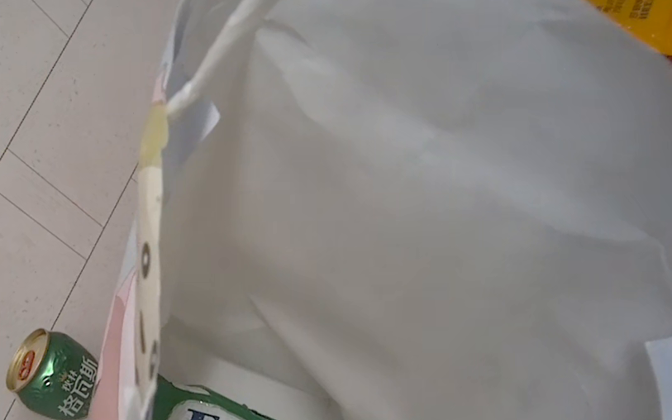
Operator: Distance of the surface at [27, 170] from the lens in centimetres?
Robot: 47.2cm
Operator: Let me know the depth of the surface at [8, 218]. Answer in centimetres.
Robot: 45.4cm
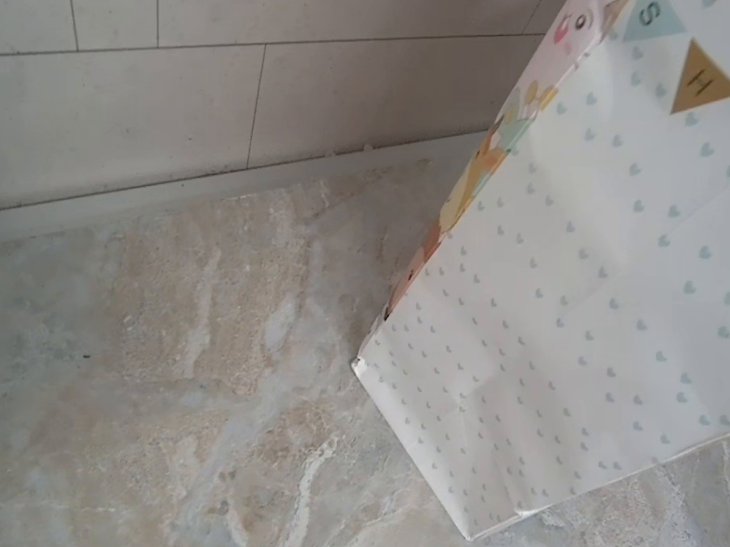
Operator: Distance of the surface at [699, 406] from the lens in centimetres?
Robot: 16.2cm
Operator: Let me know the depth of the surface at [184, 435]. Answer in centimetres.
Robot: 26.4cm
